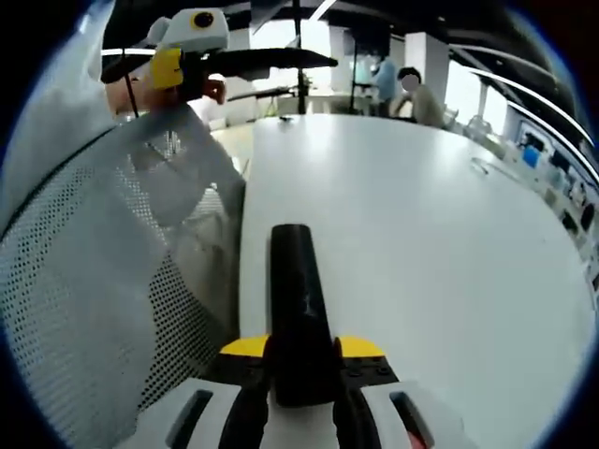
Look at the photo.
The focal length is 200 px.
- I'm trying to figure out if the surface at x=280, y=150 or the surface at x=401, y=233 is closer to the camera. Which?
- The surface at x=401, y=233.
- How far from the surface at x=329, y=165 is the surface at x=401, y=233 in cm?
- 17cm.
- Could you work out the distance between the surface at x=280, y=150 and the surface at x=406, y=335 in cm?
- 37cm.
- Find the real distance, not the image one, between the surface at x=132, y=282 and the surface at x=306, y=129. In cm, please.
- 51cm.
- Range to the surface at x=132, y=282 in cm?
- 12cm.
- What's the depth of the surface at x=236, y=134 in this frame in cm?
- 294cm.
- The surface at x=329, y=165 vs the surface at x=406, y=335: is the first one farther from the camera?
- Yep.
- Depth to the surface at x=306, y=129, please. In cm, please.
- 47cm.
